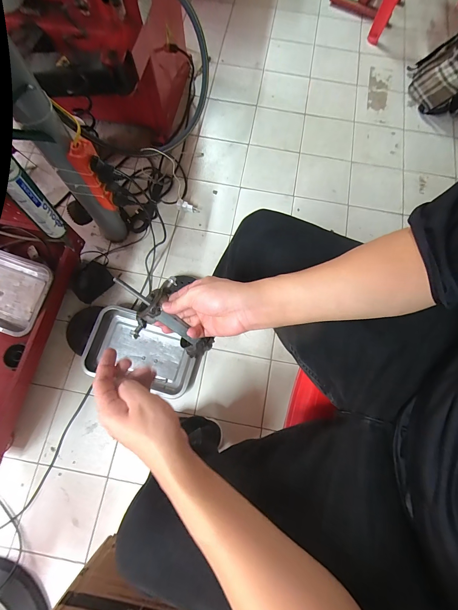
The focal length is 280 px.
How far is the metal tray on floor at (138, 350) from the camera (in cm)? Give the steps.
Endpoints: (88, 338), (198, 369)
Physical size ≈ 34.1 cm
Size in the image = √((198 - 88)² + (369 - 338)²) = 114 px
Distance from the camera = focal length × physical size / size in the image = 280 × 34.1 / 114 = 83.8 cm
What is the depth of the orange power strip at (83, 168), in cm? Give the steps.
Endpoints: (76, 137), (113, 211)
Physical size ≈ 20.7 cm
Size in the image = √((113 - 76)² + (211 - 137)²) = 83 px
Distance from the camera = focal length × physical size / size in the image = 280 × 20.7 / 83 = 69.8 cm
